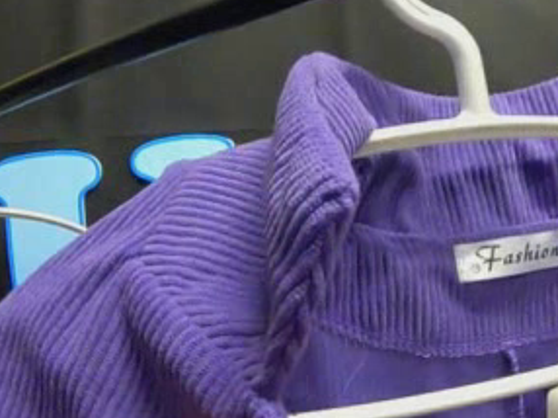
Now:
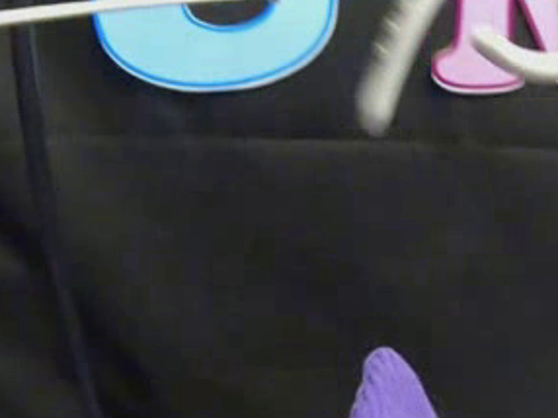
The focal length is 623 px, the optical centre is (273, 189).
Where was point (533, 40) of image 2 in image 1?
hidden
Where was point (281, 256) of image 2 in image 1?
out of view
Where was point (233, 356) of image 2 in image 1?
out of view
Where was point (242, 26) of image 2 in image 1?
hidden
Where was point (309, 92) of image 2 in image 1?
hidden
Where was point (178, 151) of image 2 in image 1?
out of view
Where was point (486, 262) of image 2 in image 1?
out of view
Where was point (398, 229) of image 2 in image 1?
out of view
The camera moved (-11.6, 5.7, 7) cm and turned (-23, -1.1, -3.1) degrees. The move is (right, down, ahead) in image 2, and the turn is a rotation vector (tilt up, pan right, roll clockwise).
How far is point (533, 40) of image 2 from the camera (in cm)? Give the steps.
In image 1: hidden, so can't triangulate
Depth by eye: about 66.3 cm
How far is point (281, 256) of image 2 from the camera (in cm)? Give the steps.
In image 1: out of view, so can't triangulate
Depth by eye: about 74.5 cm
